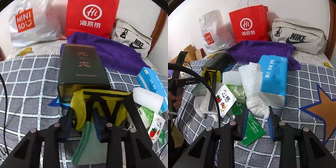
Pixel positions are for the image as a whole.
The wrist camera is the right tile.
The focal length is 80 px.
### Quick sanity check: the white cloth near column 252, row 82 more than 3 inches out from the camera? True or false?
true

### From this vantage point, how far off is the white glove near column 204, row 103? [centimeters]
I'd say 19.1 centimeters.

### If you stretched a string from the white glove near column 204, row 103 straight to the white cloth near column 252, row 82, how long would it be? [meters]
Somewhere around 0.164 meters.

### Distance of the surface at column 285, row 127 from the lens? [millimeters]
Depth: 66 millimeters.

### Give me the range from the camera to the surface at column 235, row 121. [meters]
Somewhere near 0.082 meters.

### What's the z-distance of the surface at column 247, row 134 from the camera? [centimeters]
It's 14.7 centimeters away.

